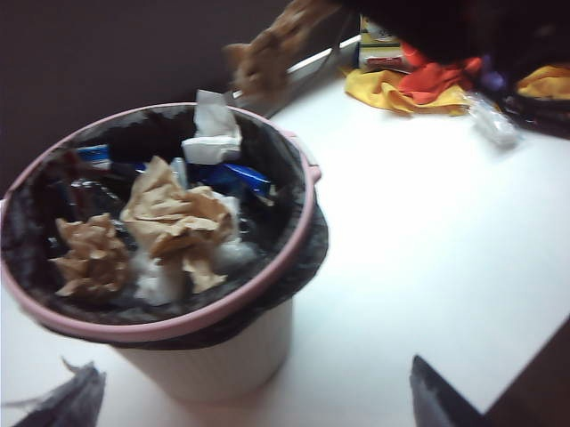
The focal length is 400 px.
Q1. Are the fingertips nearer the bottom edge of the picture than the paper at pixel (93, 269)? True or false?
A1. True.

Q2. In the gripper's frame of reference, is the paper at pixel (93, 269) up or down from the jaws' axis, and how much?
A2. Down 0.089 m.

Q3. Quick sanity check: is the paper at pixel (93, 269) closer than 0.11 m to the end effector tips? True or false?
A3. False.

